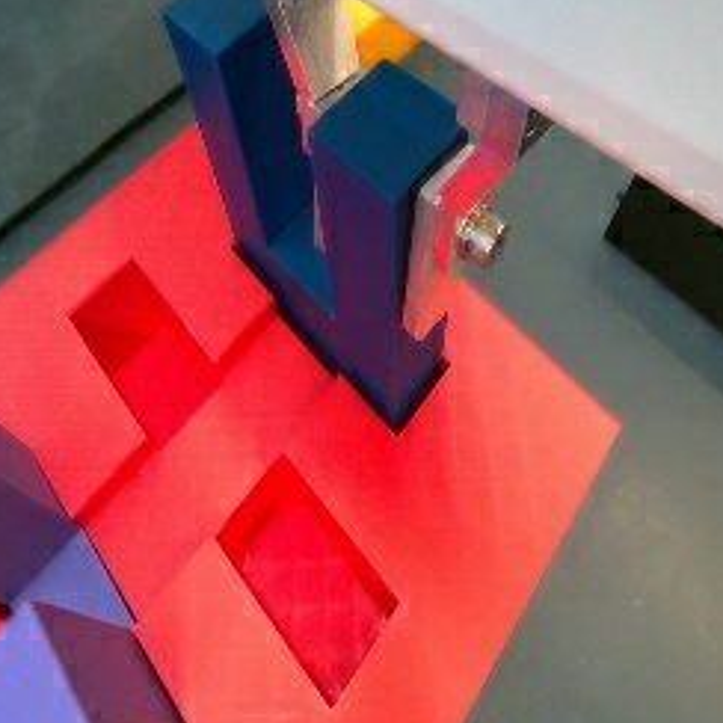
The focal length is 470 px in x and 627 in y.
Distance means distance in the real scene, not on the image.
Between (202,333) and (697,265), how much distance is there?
0.259 meters

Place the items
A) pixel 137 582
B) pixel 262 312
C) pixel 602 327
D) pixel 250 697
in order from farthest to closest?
pixel 602 327 > pixel 262 312 > pixel 137 582 > pixel 250 697

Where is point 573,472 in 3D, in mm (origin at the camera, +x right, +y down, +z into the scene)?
(81, 32, 177)

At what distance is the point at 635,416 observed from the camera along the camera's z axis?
244 mm

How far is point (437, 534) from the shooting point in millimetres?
169

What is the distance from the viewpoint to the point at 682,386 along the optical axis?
0.251 m

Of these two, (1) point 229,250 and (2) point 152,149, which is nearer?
(1) point 229,250

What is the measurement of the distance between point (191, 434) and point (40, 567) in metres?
0.064

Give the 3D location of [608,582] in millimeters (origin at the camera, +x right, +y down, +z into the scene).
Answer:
(114, 76, 214)

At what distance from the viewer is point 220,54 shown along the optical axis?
0.136 meters

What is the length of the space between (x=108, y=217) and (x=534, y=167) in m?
0.258

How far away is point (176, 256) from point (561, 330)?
20.6 centimetres

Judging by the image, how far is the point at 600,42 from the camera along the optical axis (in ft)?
0.206

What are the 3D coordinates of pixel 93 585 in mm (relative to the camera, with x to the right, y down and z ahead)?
(-100, 63, 170)

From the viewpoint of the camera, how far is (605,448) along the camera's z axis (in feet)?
0.593

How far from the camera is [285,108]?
162 millimetres

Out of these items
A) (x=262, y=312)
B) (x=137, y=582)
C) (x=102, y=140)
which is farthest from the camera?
(x=102, y=140)

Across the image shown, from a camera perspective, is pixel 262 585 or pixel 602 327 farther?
pixel 602 327

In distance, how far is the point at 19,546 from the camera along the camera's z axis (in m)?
0.156

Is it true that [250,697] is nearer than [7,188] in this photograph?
Yes

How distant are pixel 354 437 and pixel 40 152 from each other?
0.255m

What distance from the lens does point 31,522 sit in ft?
0.507

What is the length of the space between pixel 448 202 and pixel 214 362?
0.121 m
